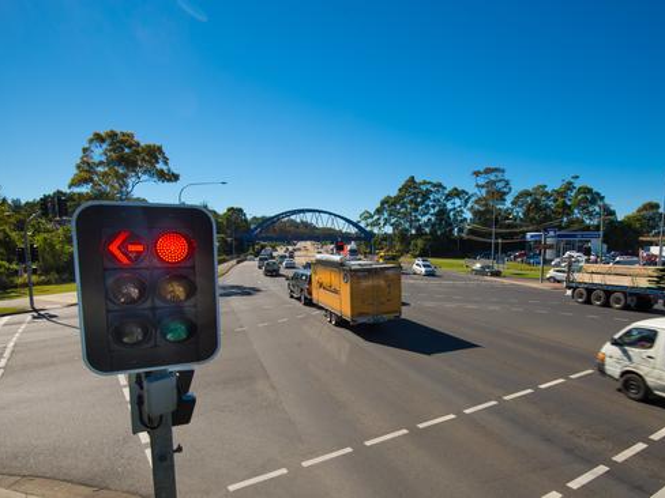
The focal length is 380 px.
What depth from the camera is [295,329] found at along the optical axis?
51.7 feet

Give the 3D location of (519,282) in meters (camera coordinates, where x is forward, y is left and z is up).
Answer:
(35.48, -17.89, -3.22)

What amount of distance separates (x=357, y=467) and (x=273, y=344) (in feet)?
25.8

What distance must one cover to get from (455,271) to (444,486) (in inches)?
1914

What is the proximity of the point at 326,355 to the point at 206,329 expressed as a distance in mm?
9655

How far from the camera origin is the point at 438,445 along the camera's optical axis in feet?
21.6

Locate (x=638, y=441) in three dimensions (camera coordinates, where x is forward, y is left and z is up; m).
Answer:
(6.54, -5.46, -3.44)

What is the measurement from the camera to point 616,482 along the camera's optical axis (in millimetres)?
5477

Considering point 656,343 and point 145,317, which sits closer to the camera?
point 145,317

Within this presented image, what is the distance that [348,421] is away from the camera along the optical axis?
7583 millimetres

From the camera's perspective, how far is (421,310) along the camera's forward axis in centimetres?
1956

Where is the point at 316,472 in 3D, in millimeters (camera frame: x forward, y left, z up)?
(5929, 231, -3481)

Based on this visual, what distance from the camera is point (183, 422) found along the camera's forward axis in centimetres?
270

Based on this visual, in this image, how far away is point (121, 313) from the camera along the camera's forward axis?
2645 millimetres

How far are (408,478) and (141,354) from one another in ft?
15.7

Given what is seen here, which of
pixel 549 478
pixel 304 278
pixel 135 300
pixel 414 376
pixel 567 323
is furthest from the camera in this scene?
pixel 304 278

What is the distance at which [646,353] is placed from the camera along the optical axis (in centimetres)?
797

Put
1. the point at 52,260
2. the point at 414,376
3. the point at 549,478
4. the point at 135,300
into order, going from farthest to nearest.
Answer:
the point at 52,260 → the point at 414,376 → the point at 549,478 → the point at 135,300

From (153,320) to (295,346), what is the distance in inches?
429

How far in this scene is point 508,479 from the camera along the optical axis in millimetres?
5589

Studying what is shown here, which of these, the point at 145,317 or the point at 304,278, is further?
the point at 304,278

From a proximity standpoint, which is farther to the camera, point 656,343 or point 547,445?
point 656,343

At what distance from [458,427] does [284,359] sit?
595 cm
